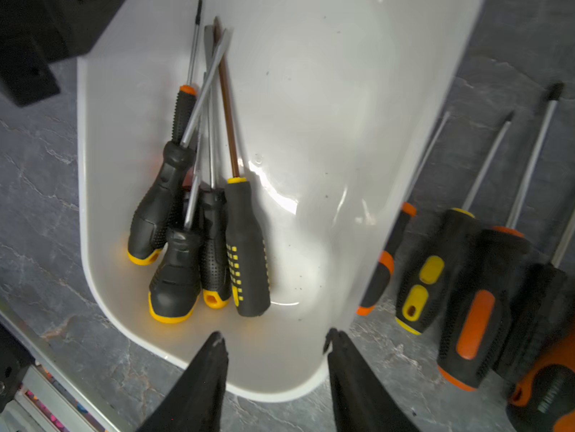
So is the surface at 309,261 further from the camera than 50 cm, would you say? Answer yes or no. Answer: no
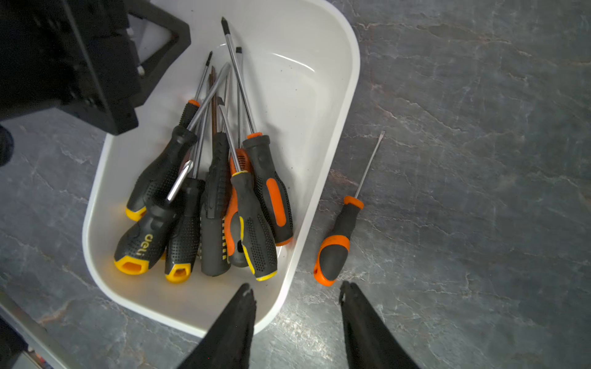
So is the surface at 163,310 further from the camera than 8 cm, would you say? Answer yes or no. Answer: yes
